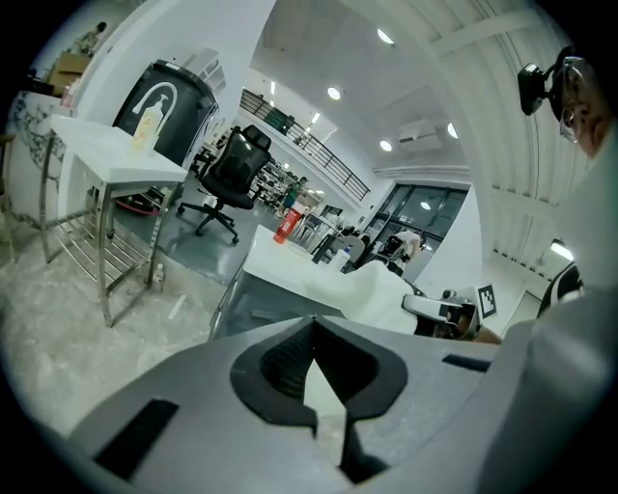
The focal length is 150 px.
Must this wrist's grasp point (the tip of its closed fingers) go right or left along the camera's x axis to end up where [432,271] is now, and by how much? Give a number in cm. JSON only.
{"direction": "right", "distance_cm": 312.0}

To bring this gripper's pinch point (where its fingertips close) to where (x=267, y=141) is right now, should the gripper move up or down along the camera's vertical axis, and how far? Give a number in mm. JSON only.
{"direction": "up", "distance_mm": 1249}

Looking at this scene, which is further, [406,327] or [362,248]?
[362,248]

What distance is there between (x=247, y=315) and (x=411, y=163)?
709.6cm

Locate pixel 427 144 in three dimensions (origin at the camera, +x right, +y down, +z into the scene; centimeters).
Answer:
(398.3, -344.4, 361.1)

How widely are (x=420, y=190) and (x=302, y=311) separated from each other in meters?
6.68

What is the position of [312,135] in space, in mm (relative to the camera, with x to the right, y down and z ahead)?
(71, -4715, 5452)

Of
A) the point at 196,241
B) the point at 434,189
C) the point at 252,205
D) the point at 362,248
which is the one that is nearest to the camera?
the point at 196,241

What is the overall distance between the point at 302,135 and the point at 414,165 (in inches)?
188.11

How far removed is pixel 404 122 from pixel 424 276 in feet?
17.06

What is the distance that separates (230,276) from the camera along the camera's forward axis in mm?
960

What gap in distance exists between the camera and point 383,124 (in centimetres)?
431.9

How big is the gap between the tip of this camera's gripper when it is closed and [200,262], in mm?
1062

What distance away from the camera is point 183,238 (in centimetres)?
90.7

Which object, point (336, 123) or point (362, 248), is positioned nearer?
point (362, 248)

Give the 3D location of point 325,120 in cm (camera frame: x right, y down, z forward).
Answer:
(66.2, -545.4, 523.5)

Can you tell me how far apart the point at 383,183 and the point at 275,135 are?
5.18 meters

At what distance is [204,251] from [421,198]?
656.6cm

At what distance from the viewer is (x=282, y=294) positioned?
435 mm

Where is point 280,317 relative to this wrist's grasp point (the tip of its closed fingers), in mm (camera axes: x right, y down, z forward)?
(-167, 334, 606)

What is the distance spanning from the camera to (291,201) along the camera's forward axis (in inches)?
194.11

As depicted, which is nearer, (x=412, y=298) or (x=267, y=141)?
(x=412, y=298)

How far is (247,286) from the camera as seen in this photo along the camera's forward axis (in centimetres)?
39.9

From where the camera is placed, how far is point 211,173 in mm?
1263

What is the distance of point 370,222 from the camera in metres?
6.24

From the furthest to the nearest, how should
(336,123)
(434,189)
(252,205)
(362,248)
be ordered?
(336,123), (434,189), (362,248), (252,205)

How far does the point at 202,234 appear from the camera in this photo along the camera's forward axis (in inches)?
43.54
